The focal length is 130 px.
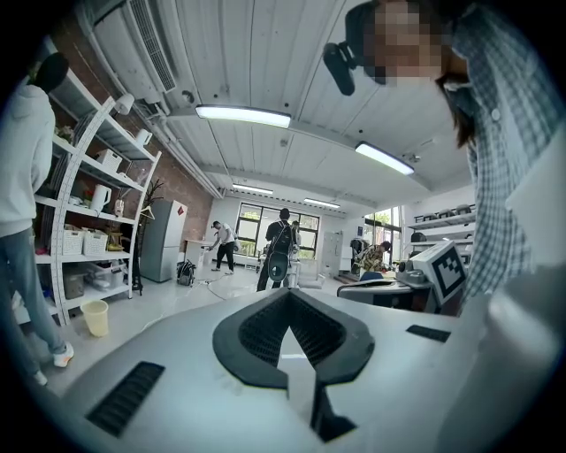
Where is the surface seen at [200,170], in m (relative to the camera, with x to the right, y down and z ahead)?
(-2.166, -1.418, 2.828)

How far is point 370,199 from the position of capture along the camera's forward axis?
397.7cm

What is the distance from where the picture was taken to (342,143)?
1.755 metres

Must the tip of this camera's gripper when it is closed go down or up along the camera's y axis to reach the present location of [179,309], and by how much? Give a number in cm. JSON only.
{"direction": "down", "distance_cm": 101.3}

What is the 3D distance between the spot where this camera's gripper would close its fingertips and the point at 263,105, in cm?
224.4

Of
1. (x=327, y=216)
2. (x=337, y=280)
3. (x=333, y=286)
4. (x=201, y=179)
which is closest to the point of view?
(x=201, y=179)

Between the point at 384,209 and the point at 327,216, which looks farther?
the point at 327,216

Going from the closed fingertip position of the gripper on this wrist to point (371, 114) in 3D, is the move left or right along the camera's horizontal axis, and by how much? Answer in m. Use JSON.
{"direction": "right", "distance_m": 1.123}

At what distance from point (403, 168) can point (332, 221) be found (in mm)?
3922

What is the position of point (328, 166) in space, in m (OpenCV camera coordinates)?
(0.915, -1.363, 2.785)

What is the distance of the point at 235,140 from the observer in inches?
88.85

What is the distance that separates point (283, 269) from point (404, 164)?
8.493 ft

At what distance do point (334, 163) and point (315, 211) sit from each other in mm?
3004

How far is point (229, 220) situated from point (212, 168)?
217.3cm

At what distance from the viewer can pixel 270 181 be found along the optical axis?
350.3 centimetres

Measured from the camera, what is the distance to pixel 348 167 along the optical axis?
2.655 meters

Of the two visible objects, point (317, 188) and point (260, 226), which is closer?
point (317, 188)

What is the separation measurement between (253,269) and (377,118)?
5.204 meters

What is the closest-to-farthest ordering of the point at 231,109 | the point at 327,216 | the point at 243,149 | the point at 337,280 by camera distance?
the point at 231,109
the point at 243,149
the point at 337,280
the point at 327,216

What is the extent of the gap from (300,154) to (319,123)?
2.894ft

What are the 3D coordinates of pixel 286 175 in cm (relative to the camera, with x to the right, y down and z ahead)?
(-4.3, -139.0, 344.7)

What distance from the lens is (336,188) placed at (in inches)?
144.83

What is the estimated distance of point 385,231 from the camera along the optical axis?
605.1 centimetres

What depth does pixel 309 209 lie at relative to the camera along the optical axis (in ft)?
18.061

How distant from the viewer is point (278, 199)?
5340 millimetres

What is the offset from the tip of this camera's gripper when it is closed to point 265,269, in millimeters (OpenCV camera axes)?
(-381, 663, 2091)

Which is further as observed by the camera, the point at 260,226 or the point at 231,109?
the point at 260,226
